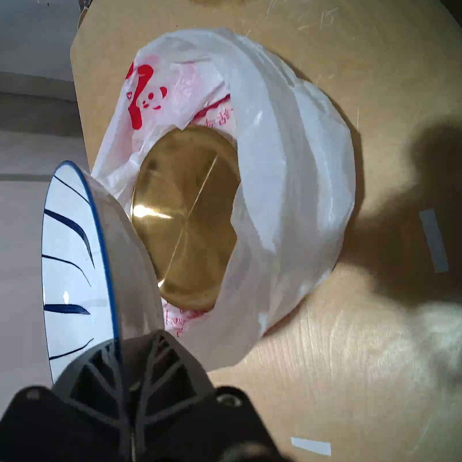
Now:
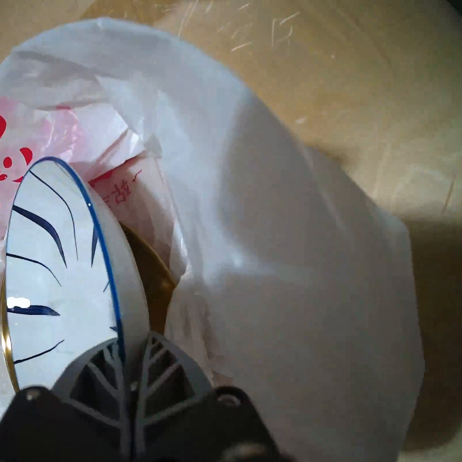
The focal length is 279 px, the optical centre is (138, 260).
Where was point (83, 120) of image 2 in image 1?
[200, 70]
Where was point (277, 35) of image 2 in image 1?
[324, 21]
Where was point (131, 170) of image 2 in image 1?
[230, 103]
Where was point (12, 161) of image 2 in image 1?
[154, 95]
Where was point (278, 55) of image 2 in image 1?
[322, 35]
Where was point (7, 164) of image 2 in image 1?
[150, 97]
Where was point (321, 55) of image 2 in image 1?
[347, 36]
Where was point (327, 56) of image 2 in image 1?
[350, 37]
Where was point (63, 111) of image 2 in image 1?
[189, 64]
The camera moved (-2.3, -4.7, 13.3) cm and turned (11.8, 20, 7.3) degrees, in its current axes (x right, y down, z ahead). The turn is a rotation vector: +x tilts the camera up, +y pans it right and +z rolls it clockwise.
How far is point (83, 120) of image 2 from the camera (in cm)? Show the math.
Same point in image 1: (200, 70)
Lens distortion: too large to triangulate
Depth: about 18.4 cm
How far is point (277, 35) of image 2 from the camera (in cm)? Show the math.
Same point in image 1: (324, 21)
Lens distortion: too large to triangulate
Depth: about 13.3 cm
